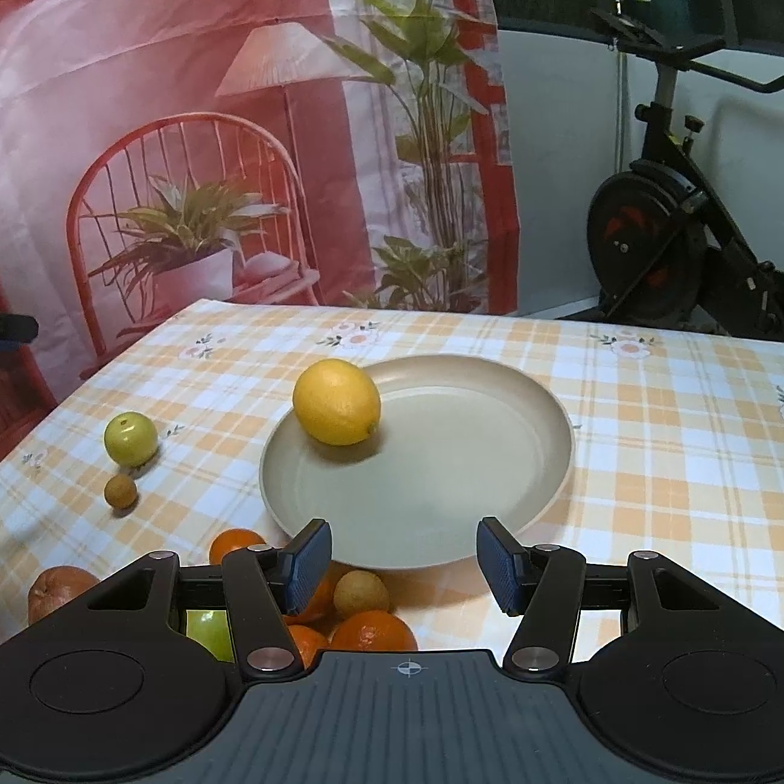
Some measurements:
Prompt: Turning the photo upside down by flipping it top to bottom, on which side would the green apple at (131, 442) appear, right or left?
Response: left

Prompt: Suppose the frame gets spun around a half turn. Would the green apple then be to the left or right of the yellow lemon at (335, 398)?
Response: right

